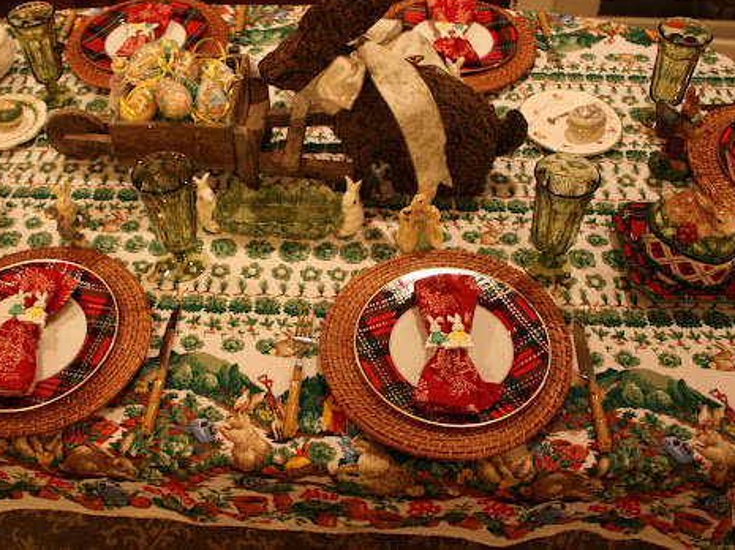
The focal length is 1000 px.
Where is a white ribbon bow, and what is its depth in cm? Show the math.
Pixel: (394, 89)
Endpoints: (353, 40), (451, 184)
Apparent span = √((451 - 353)² + (184 - 40)²) = 174 px
Physical span ≈ 27.1 cm
Distance = focal length × physical span / apparent span = 1000 × 27.1 / 174 = 155.7 cm
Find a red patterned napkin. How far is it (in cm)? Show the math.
Pixel: (451, 348)
Endpoints: (441, 274), (459, 413)
Apparent span = √((459 - 441)² + (413 - 274)²) = 140 px
Physical span ≈ 19.2 cm
Distance = focal length × physical span / apparent span = 1000 × 19.2 / 140 = 137.1 cm
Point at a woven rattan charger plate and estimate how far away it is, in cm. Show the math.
Pixel: (410, 427)
Endpoints: (321, 345), (568, 386)
Apparent span = √((568 - 321)² + (386 - 345)²) = 250 px
Physical span ≈ 33.9 cm
Distance = focal length × physical span / apparent span = 1000 × 33.9 / 250 = 135.6 cm
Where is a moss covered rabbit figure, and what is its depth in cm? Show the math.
Pixel: (386, 108)
Endpoints: (304, 19), (487, 174)
Apparent span = √((487 - 304)² + (174 - 19)²) = 240 px
Physical span ≈ 37.7 cm
Distance = focal length × physical span / apparent span = 1000 × 37.7 / 240 = 157.1 cm
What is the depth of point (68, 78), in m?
1.941
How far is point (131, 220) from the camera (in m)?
1.657
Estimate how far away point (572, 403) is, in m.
1.369
